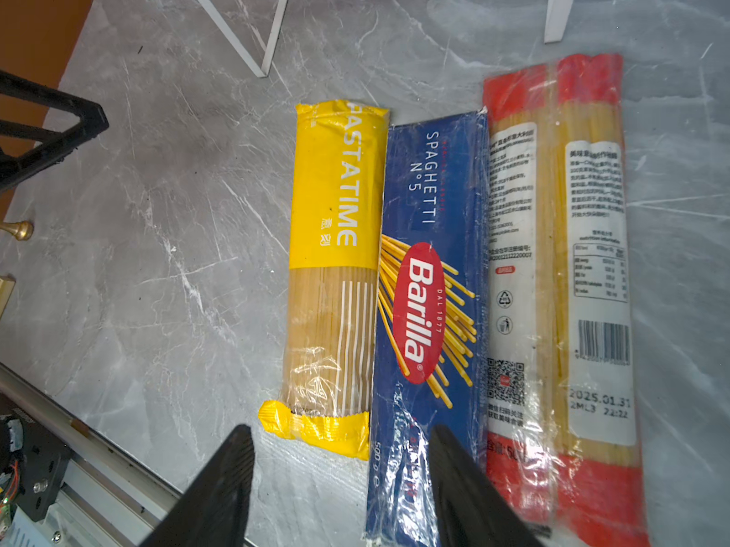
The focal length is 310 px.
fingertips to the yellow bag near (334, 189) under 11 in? yes
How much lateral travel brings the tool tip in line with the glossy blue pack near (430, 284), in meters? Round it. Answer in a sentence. For the fingers to line up with the glossy blue pack near (430, 284), the hand should shift 0.06 m right.
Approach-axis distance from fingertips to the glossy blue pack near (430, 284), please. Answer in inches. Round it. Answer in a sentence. In the gripper's forward direction, the gap from the tips to the glossy blue pack near (430, 284) measures 4 in.
